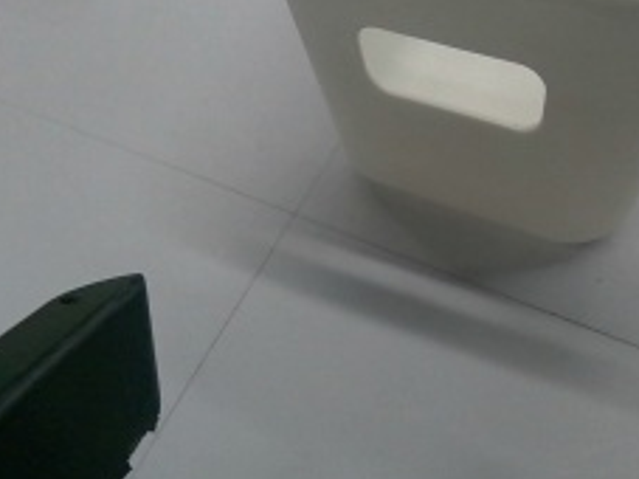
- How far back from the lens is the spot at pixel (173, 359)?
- Maybe 18.0 centimeters.
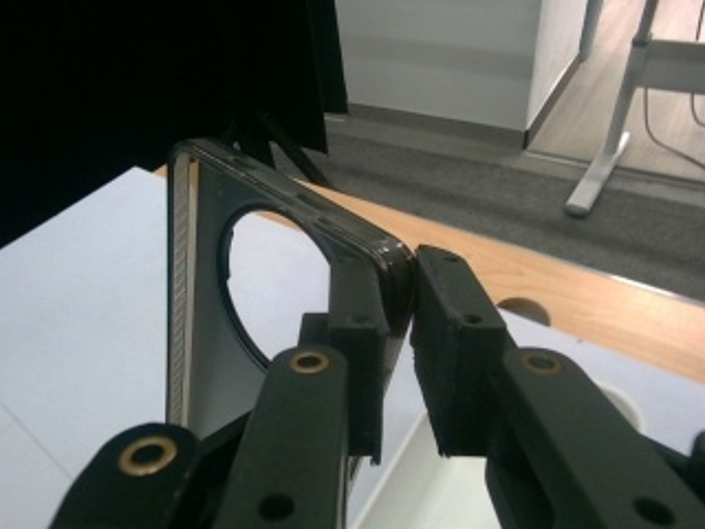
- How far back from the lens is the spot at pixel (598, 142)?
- Maybe 169.2 centimeters.
